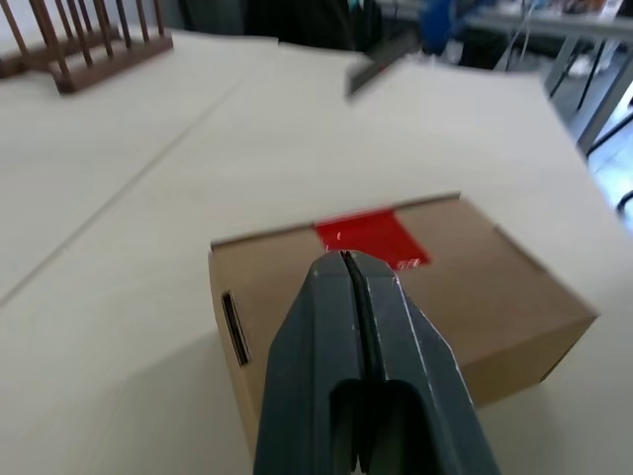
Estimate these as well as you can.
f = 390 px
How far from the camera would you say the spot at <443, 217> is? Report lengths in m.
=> 0.212 m.
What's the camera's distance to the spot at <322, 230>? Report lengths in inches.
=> 7.9 in.
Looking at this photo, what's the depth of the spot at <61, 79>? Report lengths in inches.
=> 17.1 in.
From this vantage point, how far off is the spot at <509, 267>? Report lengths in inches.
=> 7.1 in.
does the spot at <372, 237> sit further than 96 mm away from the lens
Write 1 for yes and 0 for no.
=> 1
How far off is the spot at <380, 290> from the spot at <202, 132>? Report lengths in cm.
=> 35.4 cm.
